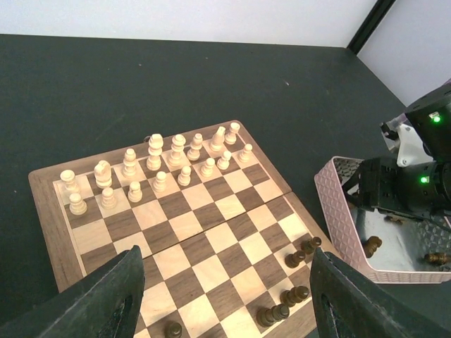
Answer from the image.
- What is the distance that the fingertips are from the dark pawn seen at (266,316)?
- 7.9 in
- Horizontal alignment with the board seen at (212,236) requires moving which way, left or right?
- Left
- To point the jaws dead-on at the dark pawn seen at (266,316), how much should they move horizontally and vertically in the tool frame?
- 1.4 in right / 6.6 in down
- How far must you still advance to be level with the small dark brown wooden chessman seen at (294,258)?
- 6.4 in
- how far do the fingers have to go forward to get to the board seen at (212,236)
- 7.0 in
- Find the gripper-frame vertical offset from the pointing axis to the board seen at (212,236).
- 5.1 in down
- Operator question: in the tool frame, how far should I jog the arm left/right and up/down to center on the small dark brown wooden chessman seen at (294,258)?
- 2.8 in right / 5.8 in down
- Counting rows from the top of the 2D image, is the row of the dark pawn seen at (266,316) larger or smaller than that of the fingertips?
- Larger
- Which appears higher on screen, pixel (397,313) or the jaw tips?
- The jaw tips
